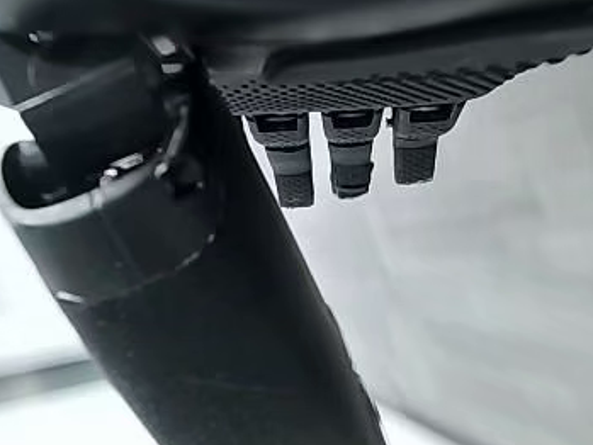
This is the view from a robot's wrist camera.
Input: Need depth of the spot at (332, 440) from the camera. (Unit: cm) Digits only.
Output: 6.9
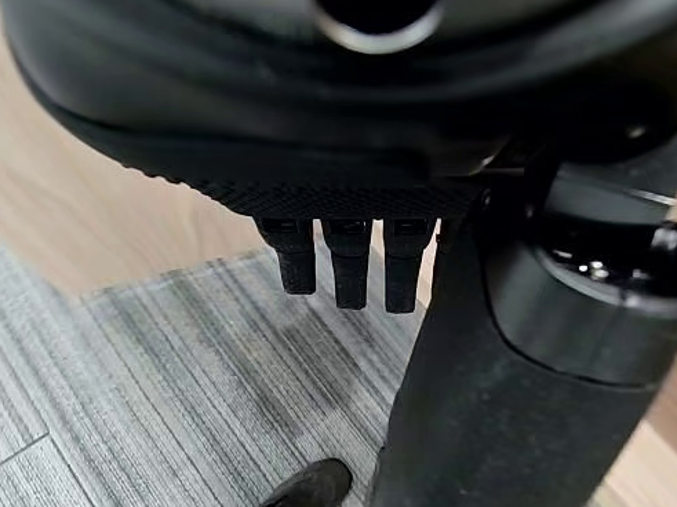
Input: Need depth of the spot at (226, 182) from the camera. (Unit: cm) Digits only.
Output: 7.3
